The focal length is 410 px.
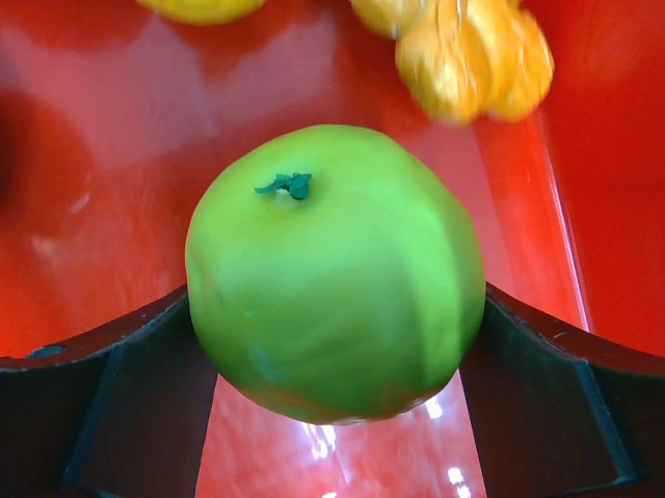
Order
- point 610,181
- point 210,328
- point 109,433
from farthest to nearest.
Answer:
point 610,181 → point 210,328 → point 109,433

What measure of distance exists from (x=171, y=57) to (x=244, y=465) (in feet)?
0.606

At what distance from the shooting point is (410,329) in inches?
3.87

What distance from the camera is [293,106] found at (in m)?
0.169

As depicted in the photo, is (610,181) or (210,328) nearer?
(210,328)

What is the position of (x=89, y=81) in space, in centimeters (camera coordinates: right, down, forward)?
(-9.5, -5.8, 15.5)

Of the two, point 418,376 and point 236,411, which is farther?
point 236,411

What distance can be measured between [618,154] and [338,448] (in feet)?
0.565

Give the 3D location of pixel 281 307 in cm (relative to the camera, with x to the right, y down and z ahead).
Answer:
(-1.3, 1.7, 9.5)

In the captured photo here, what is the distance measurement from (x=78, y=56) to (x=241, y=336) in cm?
12.7

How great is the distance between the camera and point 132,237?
16.8 cm

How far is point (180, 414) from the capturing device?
0.115 m

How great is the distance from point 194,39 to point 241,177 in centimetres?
8.7

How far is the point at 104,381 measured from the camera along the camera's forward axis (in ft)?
0.266

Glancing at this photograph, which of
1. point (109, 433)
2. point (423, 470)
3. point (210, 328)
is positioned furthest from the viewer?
point (423, 470)

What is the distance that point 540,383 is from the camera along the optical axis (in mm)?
90

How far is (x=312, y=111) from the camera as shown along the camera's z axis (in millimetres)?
169

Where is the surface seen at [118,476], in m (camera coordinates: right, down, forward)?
(-0.048, 0.053, 0.085)

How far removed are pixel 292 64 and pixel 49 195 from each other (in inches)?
4.40

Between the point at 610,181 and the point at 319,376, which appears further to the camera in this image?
the point at 610,181

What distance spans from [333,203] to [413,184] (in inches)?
0.86

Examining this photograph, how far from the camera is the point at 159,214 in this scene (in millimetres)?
169

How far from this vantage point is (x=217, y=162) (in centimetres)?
16.9
